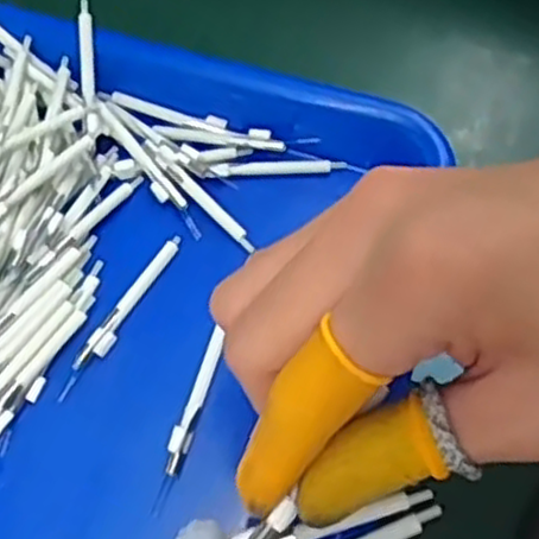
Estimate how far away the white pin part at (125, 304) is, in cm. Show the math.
Edge pixels: (179, 237), (67, 385)
Physical span ≈ 6.6 cm
Span in pixels = √((179 - 67)² + (385 - 237)²) = 186 px
Focal length ≈ 830 px
Distance = focal length · physical span / span in pixels = 830 · 6.6 / 186 = 29.5 cm
